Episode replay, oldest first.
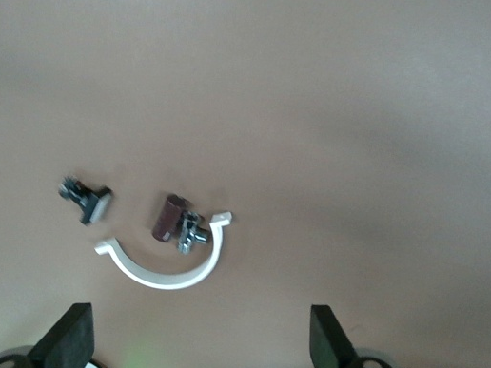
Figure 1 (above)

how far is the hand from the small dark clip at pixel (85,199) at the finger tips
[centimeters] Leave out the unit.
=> 37.1
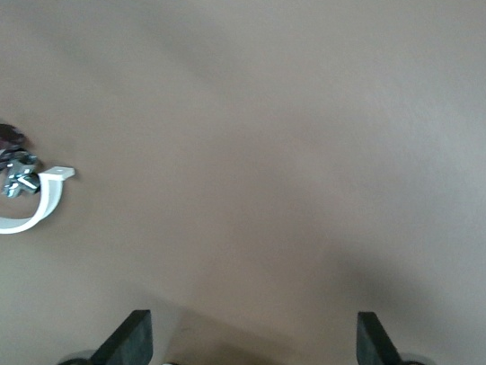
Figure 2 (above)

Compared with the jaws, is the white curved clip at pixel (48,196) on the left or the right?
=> left
